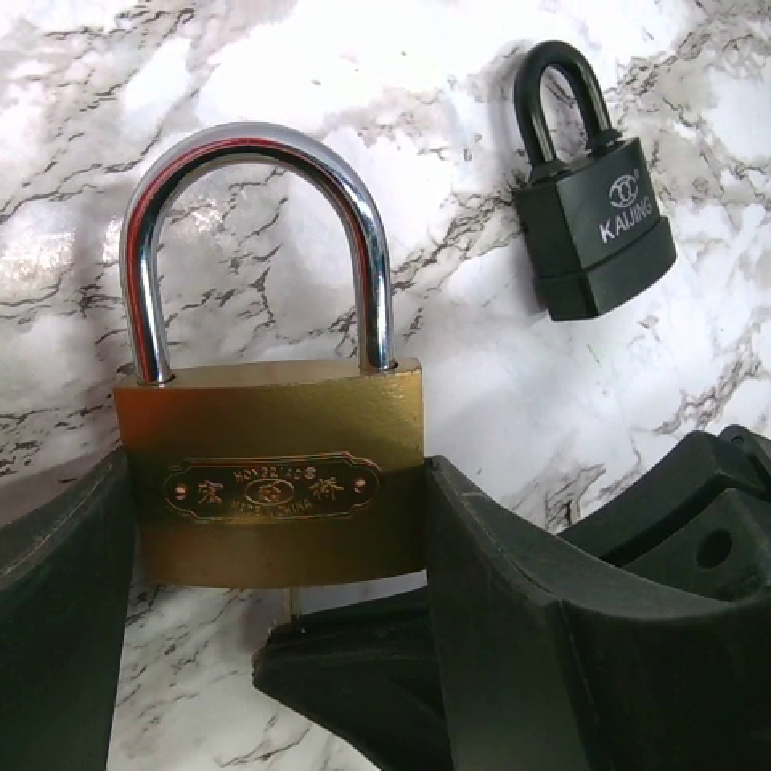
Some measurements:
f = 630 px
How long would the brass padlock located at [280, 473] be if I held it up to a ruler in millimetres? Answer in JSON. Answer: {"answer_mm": 98}
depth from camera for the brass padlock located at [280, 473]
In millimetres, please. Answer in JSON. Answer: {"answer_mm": 135}
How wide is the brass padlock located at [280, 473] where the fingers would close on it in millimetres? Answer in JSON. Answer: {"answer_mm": 54}
